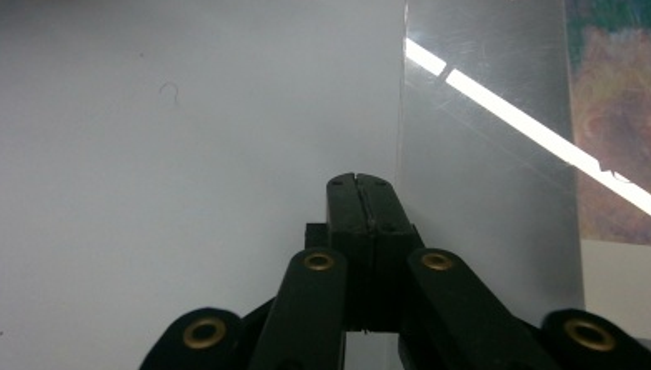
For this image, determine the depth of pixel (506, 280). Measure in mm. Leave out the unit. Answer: 102
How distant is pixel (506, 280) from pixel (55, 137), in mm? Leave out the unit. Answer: 177
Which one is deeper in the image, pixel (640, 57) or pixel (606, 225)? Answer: pixel (640, 57)
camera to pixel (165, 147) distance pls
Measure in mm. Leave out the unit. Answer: 145
